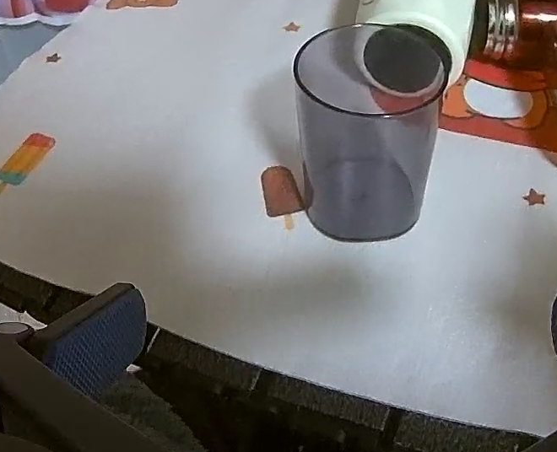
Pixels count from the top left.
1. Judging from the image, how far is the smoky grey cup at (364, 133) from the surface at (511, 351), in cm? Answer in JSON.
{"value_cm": 12.3}
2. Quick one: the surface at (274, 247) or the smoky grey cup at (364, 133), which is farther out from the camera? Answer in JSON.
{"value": "surface at (274, 247)"}
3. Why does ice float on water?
Ice floats because it is less dense than liquid water.
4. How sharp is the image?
It is slightly soft and grainy, but the main objects are still easy to make out.
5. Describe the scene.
A translucent grey cup stands on a pale surface printed with ice lollies and stars. Behind it are a whitish container lying on its side and a shiny reddish object. Part of a dark gripper with a blue textured pad shows at the lower left.
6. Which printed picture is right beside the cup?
A reddish-brown ice lolly is printed just to the left of the cup's base.
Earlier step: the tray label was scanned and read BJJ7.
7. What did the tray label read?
The tray label read BJJ7.
